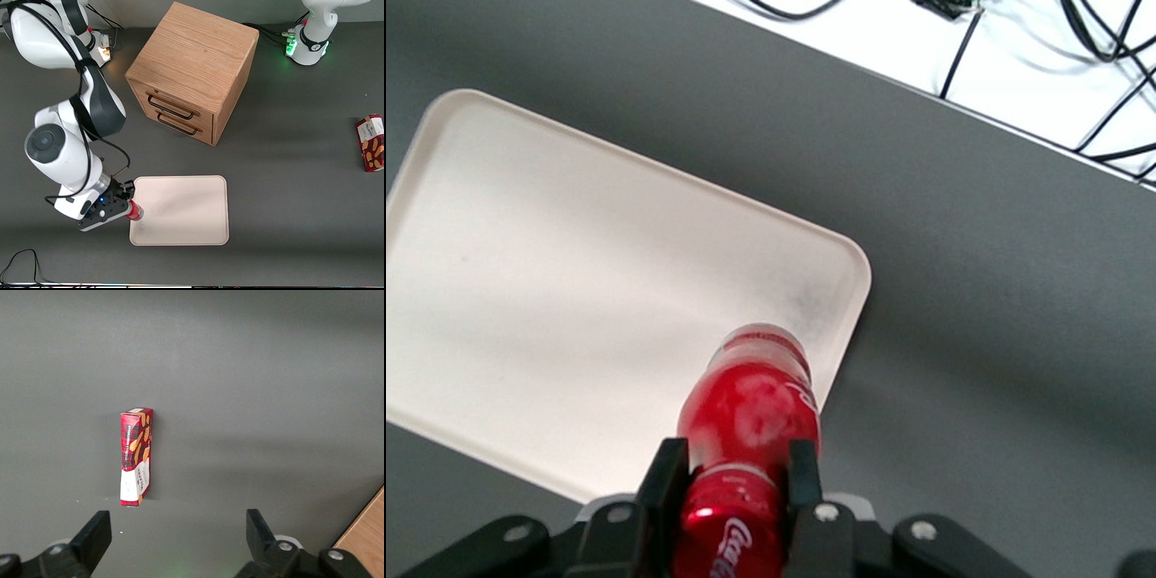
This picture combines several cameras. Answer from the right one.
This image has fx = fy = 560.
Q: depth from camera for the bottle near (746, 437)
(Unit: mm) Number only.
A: 155
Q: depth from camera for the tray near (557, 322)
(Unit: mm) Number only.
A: 444
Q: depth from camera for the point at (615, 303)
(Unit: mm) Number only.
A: 444
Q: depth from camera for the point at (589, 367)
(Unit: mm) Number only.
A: 442
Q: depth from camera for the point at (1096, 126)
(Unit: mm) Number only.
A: 457
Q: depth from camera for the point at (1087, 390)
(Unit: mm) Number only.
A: 442
